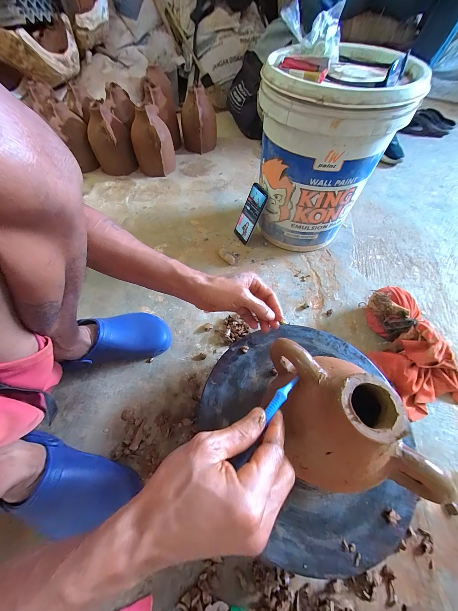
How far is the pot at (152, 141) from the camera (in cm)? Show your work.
Edges: (143, 104), (162, 177)
Real size parallel to the image plane ≈ 28.4 cm
Size in the image = √((162 − 143)² + (177 − 104)²) = 75 px
Focal length ≈ 220 px
Depth = focal length × real size / size in the image = 220 × 28.4 / 75 = 83.3 cm
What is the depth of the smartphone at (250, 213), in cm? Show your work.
Edges: (262, 187), (239, 240)
Real size parallel to the image plane ≈ 17.2 cm
Size in the image = √((262 − 239)² + (240 − 187)²) = 58 px
Depth = focal length × real size / size in the image = 220 × 17.2 / 58 = 65.2 cm
